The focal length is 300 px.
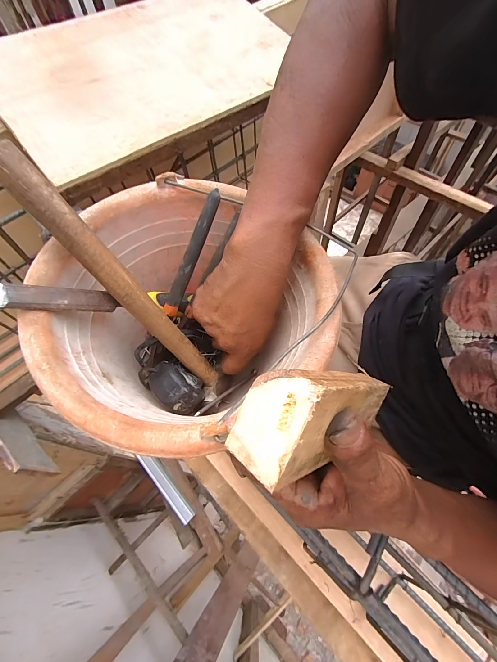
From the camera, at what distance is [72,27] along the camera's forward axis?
653mm

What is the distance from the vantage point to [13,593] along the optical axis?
0.973 meters

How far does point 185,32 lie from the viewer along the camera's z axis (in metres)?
0.718

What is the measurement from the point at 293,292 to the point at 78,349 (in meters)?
0.209

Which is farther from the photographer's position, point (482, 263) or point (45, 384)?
point (482, 263)

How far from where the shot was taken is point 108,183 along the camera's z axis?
0.585m

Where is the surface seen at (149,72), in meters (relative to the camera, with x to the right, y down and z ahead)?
(-0.212, -0.554, 0.653)

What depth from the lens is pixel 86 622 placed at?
1.114 metres

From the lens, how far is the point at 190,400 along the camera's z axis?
305mm

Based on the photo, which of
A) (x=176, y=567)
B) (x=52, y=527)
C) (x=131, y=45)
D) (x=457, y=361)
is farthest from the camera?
(x=176, y=567)

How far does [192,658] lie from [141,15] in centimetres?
207.2

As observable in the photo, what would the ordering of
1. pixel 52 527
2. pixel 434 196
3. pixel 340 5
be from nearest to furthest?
1. pixel 340 5
2. pixel 434 196
3. pixel 52 527

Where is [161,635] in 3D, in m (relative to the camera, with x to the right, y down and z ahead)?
(-0.435, 1.518, 1.412)

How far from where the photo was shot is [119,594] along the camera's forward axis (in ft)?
4.514

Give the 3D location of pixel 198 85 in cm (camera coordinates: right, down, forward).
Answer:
(-10.7, -52.2, 64.9)

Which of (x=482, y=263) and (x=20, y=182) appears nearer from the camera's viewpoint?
(x=20, y=182)

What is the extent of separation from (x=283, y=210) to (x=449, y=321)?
181mm

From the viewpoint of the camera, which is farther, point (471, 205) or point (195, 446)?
point (471, 205)

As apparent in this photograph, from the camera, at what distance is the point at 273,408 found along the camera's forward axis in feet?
0.474

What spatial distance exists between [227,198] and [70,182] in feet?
1.289

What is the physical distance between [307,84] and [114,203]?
0.624 ft

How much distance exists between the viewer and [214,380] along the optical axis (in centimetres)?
34.2

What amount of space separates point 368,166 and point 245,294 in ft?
4.013
